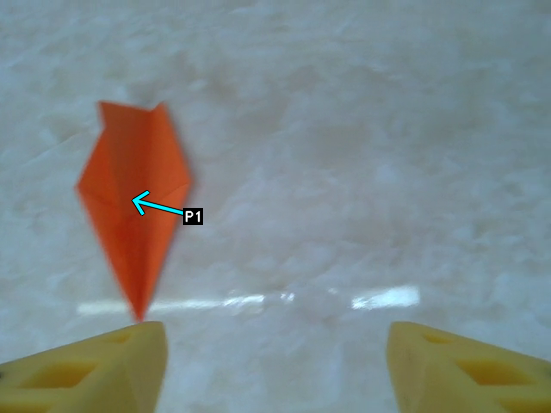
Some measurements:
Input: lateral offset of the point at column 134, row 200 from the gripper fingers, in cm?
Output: For the point at column 134, row 200: 12.8 centimetres left.
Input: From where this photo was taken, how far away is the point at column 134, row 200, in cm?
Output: Maybe 30.6 centimetres.
